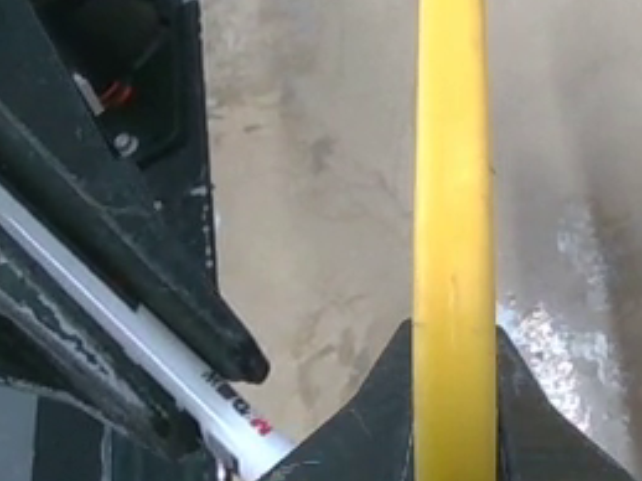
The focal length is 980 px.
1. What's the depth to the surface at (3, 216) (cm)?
16.3 centimeters.
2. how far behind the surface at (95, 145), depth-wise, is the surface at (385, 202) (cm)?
30.7 centimeters.
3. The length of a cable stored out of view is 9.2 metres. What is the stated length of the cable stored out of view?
9.2 metres
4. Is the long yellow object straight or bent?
It is straight.
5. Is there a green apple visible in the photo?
No, there is not.
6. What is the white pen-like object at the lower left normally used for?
It is normally used for writing or drawing.
